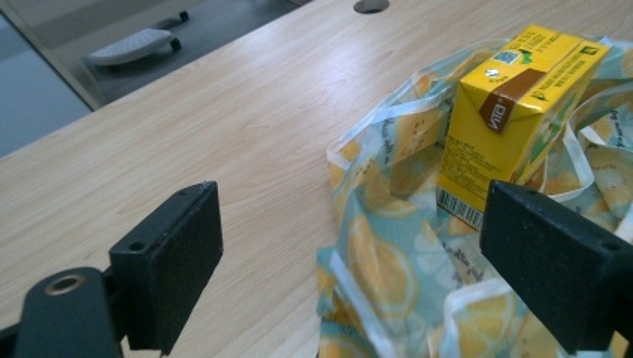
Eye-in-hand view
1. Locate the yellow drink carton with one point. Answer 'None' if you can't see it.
column 514, row 112
